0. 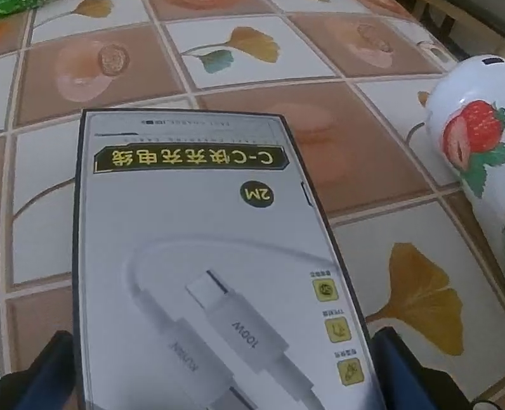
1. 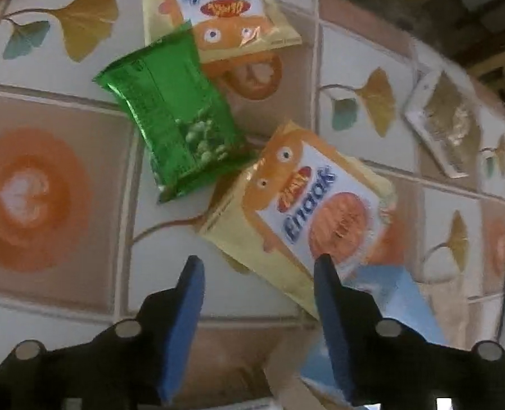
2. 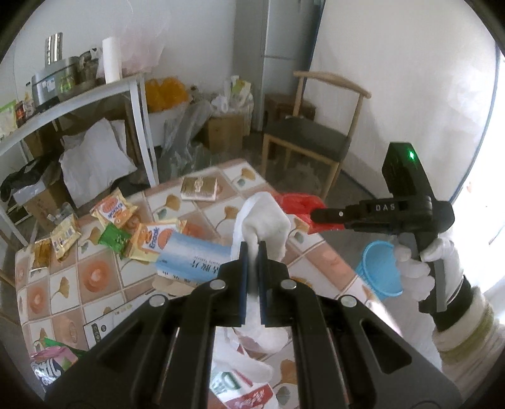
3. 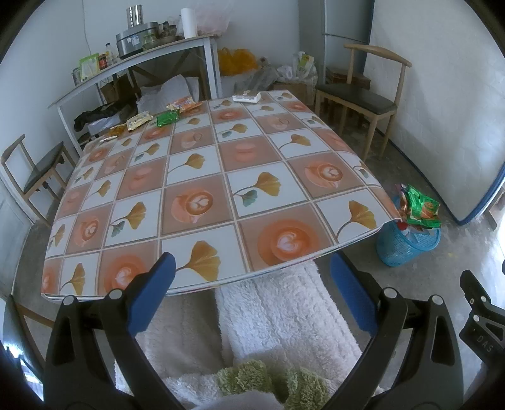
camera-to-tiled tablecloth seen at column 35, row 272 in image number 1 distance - 13 centimetres
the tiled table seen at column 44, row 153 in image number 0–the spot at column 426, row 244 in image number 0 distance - 18 centimetres
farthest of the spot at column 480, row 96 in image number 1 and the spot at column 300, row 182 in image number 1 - the spot at column 480, row 96 in image number 1
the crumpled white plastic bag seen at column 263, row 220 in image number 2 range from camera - 13 centimetres
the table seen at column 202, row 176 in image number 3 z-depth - 30 centimetres
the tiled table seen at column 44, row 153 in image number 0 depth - 17 centimetres
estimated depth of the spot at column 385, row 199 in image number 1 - 20 centimetres
